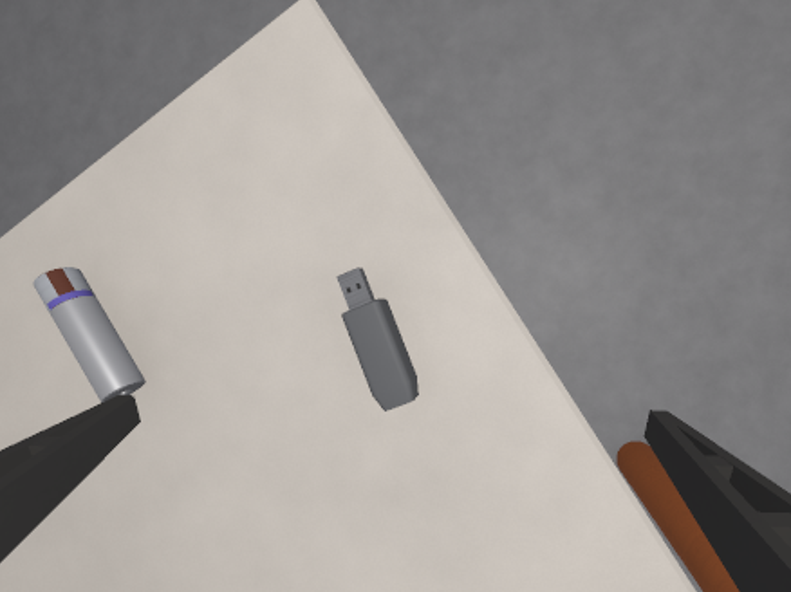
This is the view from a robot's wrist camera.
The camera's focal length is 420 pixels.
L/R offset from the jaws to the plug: left by 0.010 meters
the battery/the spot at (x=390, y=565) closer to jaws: the spot at (x=390, y=565)
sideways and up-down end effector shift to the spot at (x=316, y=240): left by 0.034 meters / up by 0.021 meters
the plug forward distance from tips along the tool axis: 0.046 meters
